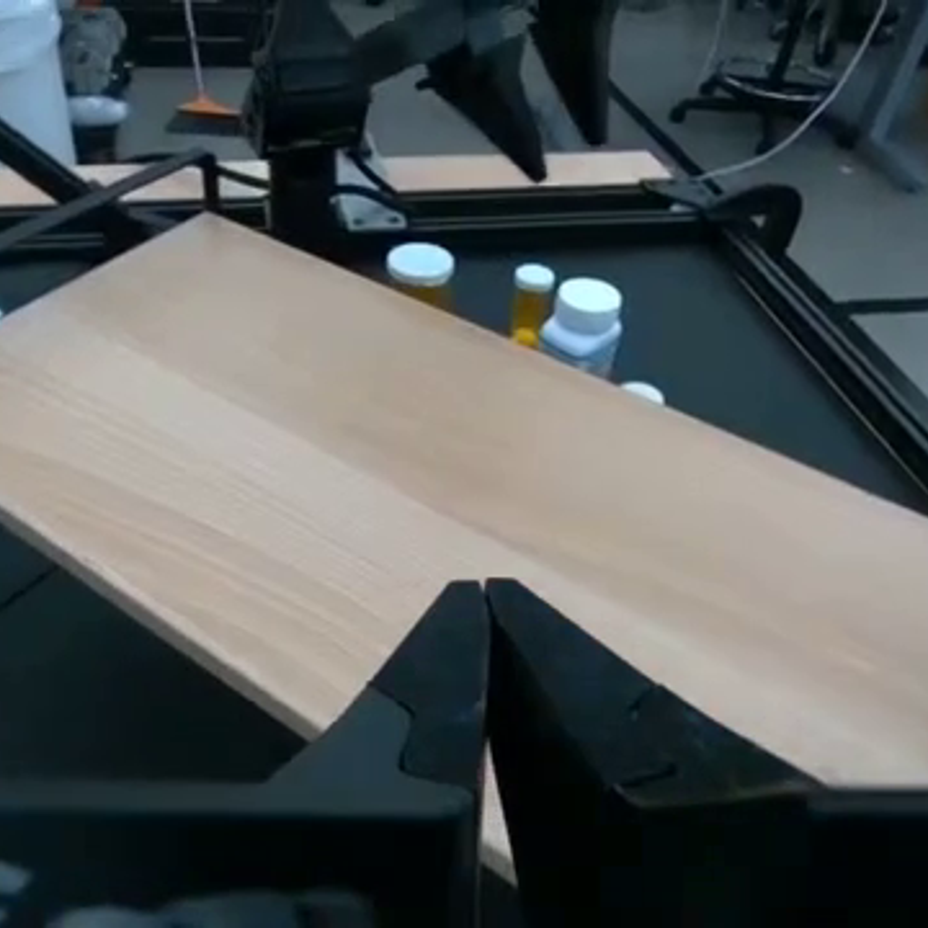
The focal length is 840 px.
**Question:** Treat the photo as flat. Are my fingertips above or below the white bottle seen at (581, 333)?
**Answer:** Below.

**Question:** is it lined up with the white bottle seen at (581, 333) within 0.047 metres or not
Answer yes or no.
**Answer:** No.

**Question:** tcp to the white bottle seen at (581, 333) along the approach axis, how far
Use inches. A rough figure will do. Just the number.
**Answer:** 17

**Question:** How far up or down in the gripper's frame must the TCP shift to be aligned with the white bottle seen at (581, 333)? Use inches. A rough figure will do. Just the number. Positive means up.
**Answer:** -2

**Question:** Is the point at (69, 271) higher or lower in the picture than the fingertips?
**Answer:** Higher.

